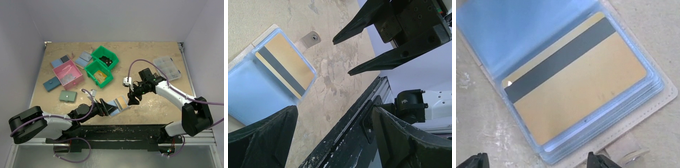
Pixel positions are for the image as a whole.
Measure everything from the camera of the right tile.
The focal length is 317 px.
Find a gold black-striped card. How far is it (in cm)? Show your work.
Location: (581, 87)
Opposite edges: (518, 114), (625, 41)
Apparent size = √((625 - 518)² + (114 - 41)²) = 130 px
Physical size ≈ 8.6 cm
Distance from the camera = focal length × physical size / apparent size = 317 × 8.6 / 130 = 21.0 cm
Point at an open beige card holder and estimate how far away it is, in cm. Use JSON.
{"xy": [558, 54], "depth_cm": 21.7}
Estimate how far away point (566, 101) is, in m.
0.211
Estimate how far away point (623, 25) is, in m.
0.221
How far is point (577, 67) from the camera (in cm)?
21.2
